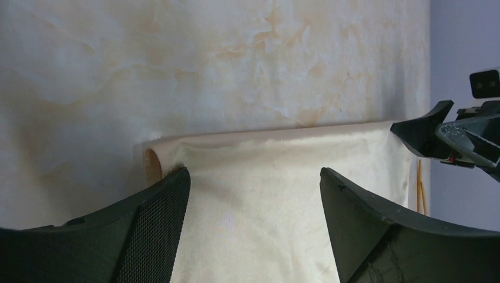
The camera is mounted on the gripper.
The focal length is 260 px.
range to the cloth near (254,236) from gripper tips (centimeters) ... 8
